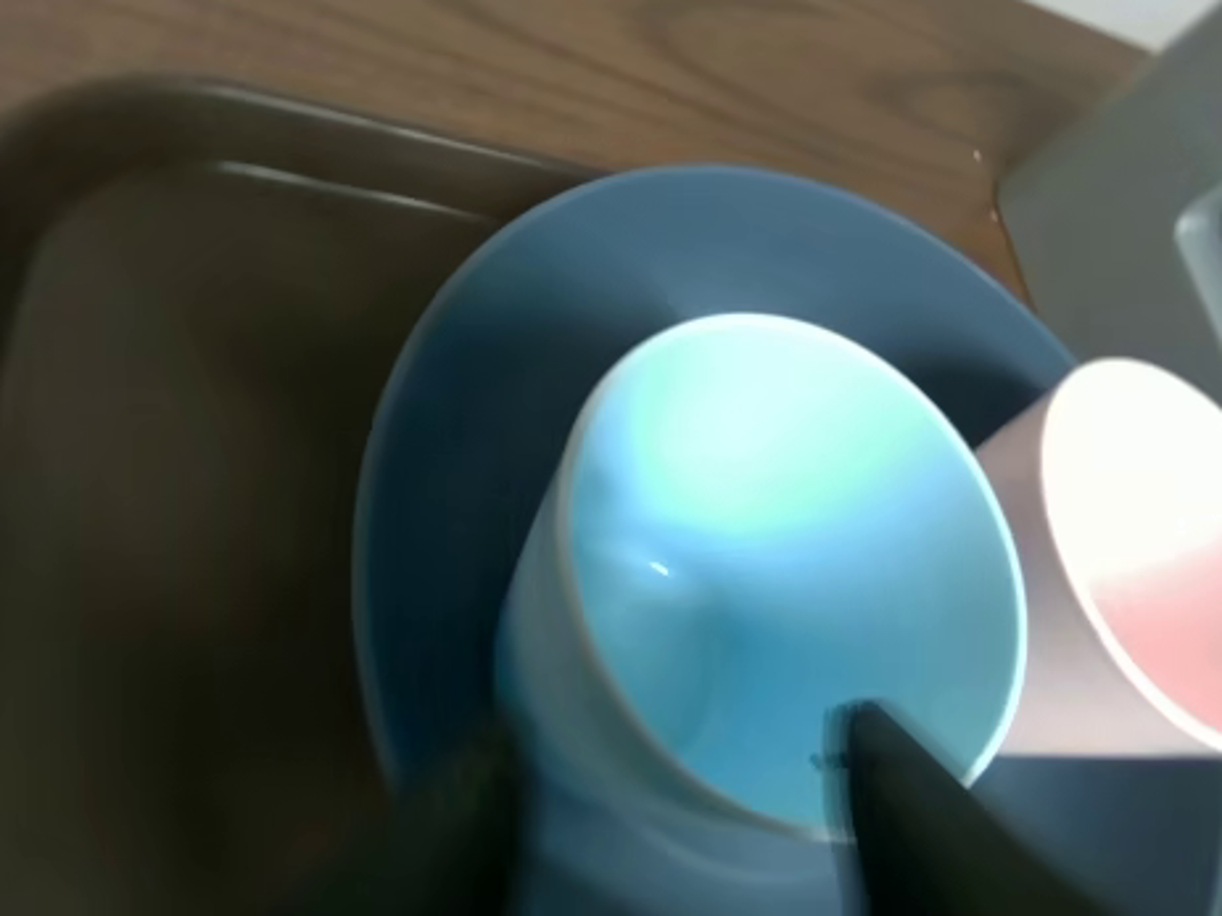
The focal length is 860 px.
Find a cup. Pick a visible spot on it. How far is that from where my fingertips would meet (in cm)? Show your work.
Where the fingertips would meet: pixel (665, 745), depth ≈ 9.5 cm
Cup: pixel (1181, 603), depth ≈ 18.0 cm
Ahead = object depth − fingertip depth = 18.0 − 9.5 = 8.5 cm
Right of the fingertips ≈ 10.8 cm
Down from the fingertips ≈ 0.0 cm
Straight-line distance = √(ahead² + right² + down²) = √(8.5² + 10.8² + 0.0²) = 13.7 cm
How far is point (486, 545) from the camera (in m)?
0.18
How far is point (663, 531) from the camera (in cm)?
19.0
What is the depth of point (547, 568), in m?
0.11
